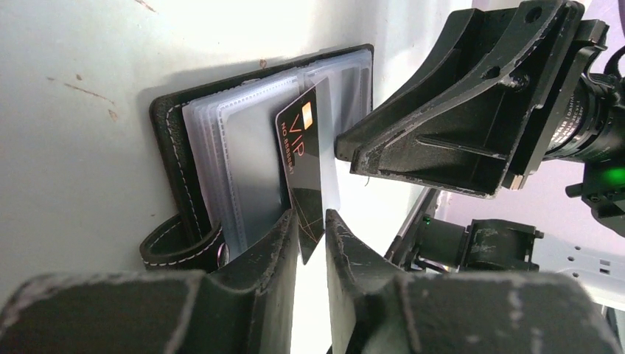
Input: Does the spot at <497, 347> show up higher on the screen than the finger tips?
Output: No.
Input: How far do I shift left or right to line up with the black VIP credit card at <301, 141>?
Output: Left: 0.5 centimetres.
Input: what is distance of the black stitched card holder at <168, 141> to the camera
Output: 10.1 centimetres.
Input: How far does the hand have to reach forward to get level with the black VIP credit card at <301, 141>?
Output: 2.8 centimetres.
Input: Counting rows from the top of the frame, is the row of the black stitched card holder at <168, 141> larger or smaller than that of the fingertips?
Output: Smaller.
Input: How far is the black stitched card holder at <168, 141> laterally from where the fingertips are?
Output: Left: 4.5 centimetres.
